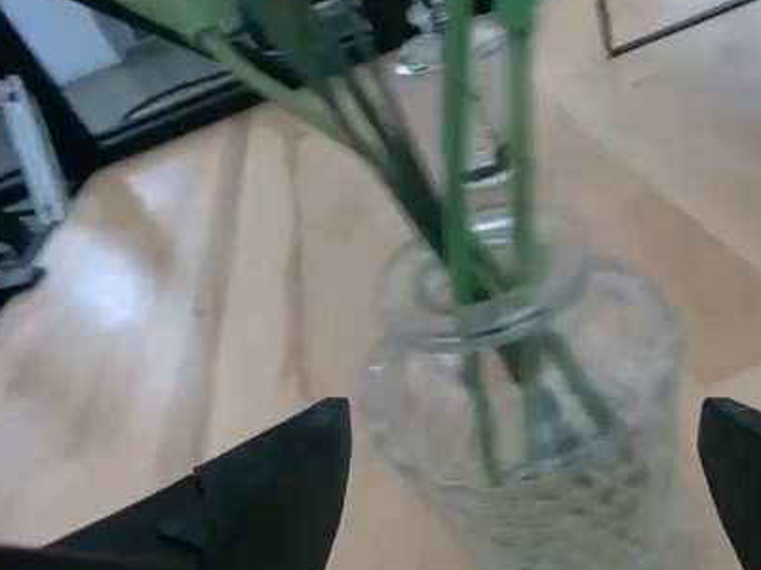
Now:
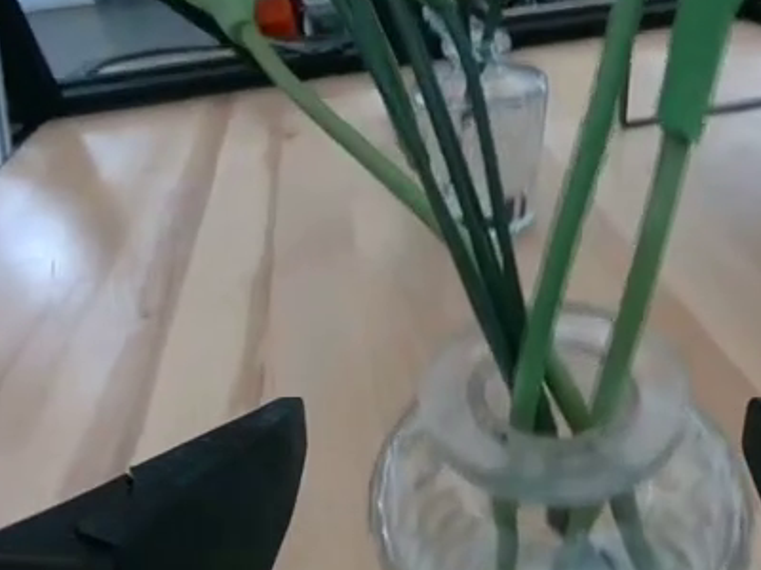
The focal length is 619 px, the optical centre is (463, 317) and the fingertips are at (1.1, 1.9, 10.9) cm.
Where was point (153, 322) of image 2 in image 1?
[207, 319]
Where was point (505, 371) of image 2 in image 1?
[444, 264]
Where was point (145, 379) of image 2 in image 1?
[208, 367]
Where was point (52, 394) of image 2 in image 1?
[134, 392]
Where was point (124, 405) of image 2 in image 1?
[194, 388]
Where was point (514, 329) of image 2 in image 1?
[438, 225]
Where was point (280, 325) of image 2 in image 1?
[314, 303]
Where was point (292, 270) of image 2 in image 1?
[319, 251]
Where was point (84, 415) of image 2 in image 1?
[163, 401]
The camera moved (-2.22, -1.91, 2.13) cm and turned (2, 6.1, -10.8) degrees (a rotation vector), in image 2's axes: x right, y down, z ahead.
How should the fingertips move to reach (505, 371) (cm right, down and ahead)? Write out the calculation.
Match in image 1: (444, 264)
Lens distortion: small
Corrected for the turn = (444, 264) rotated by (-2, -6.1, 10.8) degrees = (386, 276)
Shift in x = 386 - 505 = -119 px
Pixels from centre = 386 - 463 = -77 px
Depth = (focal length * move right - pixels from centre * move ahead) / shift = (619 * (-2.22) - (-77) * 2.13) / (-119) = (-1374.18 - (-164.01)) / (-119) = -1210.17 / (-119) = 10.2 cm
Right of the camera = (x - centre x) * depth / focal length = (505 - 463) * 10.2 / 619 = 0.7 cm
Down from the camera = (y - centre y) * depth / focal length = (371 - 317) * 10.2 / 619 = 0.9 cm
Offset = (right, down, depth) - fingertips = (0.7, 0.9, 10.2) - (1.1, 1.9, 10.9) = (-0.4, -1.0, -0.7) cm
Between the fingers? maybe
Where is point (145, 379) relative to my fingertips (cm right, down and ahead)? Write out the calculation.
Match in image 1: (208, 367)
Lens distortion: small
Corrected for the turn = (208, 367) rotated by (-2, -6.1, 10.8) degrees = (119, 334)
Shift in y = 334 - 379 = -45 px
Pixels from centre = 334 - 317 = 17 px
Depth = (focal length * move down - pixels from centre * move ahead) / shift = (619 * (-1.91) - 17 * 2.13) / (-45) = (-1182.29 - 36.21) / (-45) = -1218.5 / (-45) = 27.1 cm
Right of the camera: about -14.1 cm
Down from the camera: about 2.7 cm
Offset = (right, down, depth) - fingertips = (-14.1, 2.7, 27.1) - (1.1, 1.9, 10.9) = (-15.2, 0.8, 16.2) cm
Between the fingers? no
